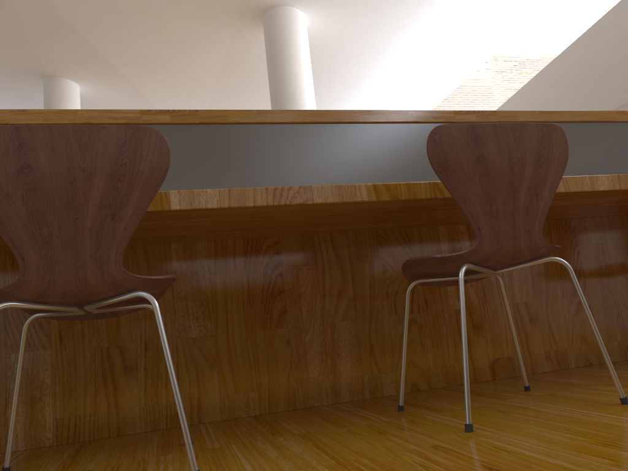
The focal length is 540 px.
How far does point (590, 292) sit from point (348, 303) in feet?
3.20

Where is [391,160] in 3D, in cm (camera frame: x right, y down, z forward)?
(29, -28, 202)

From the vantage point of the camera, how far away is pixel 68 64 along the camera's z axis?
647 centimetres

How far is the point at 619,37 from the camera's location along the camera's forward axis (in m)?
3.58

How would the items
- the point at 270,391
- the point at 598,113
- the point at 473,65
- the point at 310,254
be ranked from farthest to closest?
the point at 473,65, the point at 598,113, the point at 310,254, the point at 270,391

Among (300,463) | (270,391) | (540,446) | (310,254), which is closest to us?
(540,446)

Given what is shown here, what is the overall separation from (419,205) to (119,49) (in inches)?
216

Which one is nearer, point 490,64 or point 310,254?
point 310,254

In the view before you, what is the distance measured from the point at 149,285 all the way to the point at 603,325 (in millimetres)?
1742

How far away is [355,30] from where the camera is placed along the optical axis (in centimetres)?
556

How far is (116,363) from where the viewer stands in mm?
1611

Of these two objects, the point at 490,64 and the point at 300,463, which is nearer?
the point at 300,463

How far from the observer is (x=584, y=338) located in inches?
80.1

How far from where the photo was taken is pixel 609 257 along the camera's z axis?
7.00 ft

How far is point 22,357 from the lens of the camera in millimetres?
1253

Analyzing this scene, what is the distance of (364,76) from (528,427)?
231 inches

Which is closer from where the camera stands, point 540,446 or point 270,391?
point 540,446

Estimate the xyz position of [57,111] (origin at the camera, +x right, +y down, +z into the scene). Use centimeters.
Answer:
(-82, -40, 174)

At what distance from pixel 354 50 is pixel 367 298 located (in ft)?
15.4

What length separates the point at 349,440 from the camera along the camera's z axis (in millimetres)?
1191

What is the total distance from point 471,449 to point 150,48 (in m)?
5.95

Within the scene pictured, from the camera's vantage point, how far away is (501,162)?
129cm

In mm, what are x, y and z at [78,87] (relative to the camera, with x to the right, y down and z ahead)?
(-3046, -1918, 7044)
